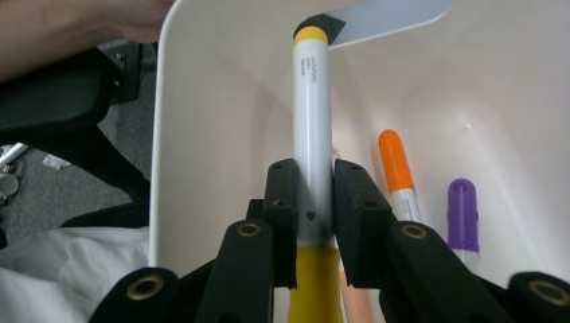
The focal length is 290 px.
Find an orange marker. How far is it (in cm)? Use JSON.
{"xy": [397, 170], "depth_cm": 19.7}
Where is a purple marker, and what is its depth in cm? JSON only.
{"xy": [461, 213], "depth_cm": 18.0}
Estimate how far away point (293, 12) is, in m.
0.139
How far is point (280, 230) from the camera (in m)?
0.074
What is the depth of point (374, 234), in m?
0.072
